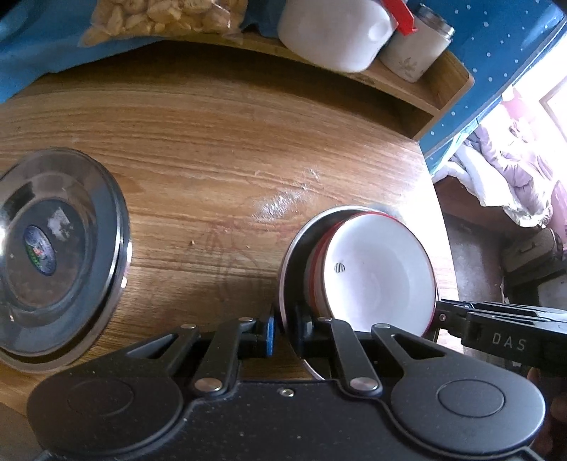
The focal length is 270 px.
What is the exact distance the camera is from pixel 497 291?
143.9 cm

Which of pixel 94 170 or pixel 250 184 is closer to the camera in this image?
pixel 94 170

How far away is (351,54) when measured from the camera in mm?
201

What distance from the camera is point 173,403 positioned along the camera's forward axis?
50 millimetres

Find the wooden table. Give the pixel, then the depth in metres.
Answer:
[213,142], 0.230 metres

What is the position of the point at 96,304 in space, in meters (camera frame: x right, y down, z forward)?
(-0.113, 0.035, 0.126)

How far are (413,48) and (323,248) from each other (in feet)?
0.973

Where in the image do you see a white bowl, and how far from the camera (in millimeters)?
[379, 273], 164 millimeters

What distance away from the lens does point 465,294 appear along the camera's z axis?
4.272ft

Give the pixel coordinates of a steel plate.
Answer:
(53, 248)

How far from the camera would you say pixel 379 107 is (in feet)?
1.133

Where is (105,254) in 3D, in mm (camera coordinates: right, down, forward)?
(-115, 6, 140)

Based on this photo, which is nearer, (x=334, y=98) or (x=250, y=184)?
(x=250, y=184)

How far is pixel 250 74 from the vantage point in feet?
0.933

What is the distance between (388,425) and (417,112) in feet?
1.318

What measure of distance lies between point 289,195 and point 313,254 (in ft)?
0.334

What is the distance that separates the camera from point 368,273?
6.48 inches

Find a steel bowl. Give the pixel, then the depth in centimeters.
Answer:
(294,255), 14.5 centimeters

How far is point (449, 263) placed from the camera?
0.270 metres

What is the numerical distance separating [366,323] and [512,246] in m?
2.104
